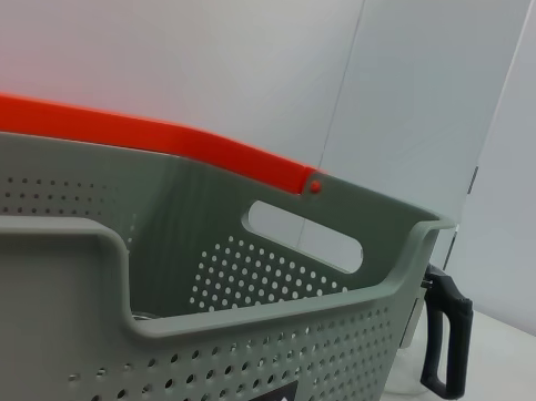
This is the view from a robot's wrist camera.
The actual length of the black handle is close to 11 centimeters.
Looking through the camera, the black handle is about 60 centimeters away.
